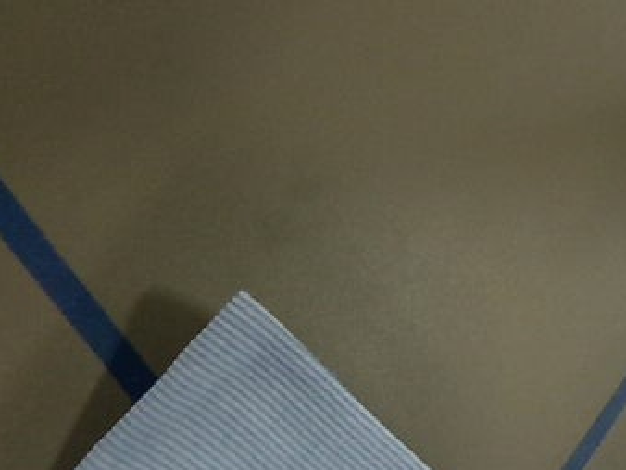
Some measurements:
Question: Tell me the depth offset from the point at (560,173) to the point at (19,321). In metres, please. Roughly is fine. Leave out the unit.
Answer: -0.12

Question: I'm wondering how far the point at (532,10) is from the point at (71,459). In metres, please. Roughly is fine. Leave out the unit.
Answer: 0.26

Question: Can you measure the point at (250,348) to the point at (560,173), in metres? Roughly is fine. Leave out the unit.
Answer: 0.17

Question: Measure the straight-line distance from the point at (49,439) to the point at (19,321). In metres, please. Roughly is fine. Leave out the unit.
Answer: 0.04

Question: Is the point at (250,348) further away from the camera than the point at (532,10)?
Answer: No

